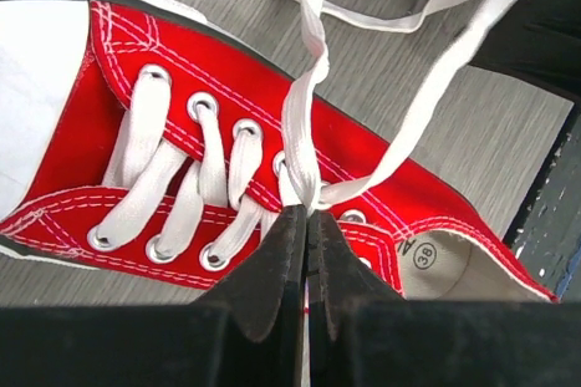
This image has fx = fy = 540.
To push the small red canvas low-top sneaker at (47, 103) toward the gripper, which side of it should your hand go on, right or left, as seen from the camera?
Left
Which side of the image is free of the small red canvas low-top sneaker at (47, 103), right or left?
Right
